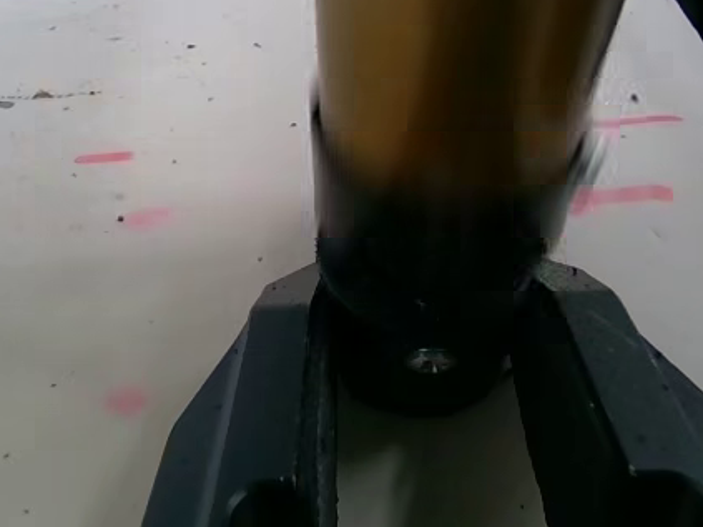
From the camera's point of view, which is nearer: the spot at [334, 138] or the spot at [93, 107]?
the spot at [334, 138]
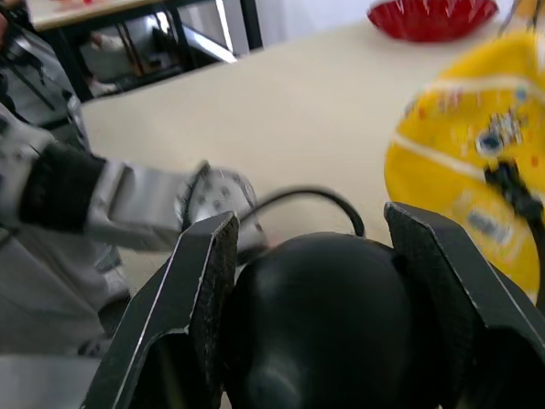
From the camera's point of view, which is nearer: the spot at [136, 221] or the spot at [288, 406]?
the spot at [288, 406]
